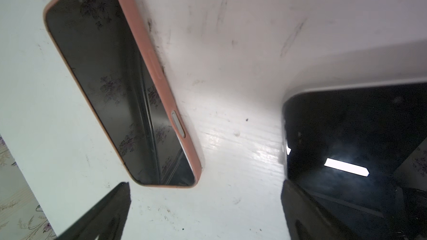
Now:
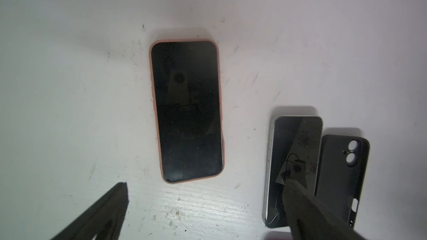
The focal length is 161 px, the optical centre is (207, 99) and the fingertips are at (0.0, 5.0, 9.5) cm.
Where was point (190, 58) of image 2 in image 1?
[94, 10]
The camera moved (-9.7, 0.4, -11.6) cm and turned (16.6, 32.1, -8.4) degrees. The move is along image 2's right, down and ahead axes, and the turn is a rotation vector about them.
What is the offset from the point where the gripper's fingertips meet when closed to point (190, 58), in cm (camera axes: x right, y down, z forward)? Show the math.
In image 1: (94, 10)
Lens distortion: small
With the camera's turn undone = (94, 10) rotated by (-16.6, -32.1, 8.4) degrees = (-75, -15)
Shift in x = -75 - 190 = -265 px
Pixels from centre = -75 - 207 = -282 px
Depth = (focal length × move right - pixels from centre × move ahead) / shift = (161 × (-9.7) - (-282) × (-11.6)) / (-265) = (-1561.7 - 3271.2) / (-265) = -4832.9 / (-265) = 18.2 cm
Right of the camera ≈ -1.9 cm
Down from the camera ≈ -4.3 cm
From the fingertips = (right, down, depth) - fingertips = (-1.9, -4.3, 18.2) - (0.0, 5.0, 9.5) = (-1.9, -9.3, 8.7) cm
If I closed now, would that point be between the fingertips? no
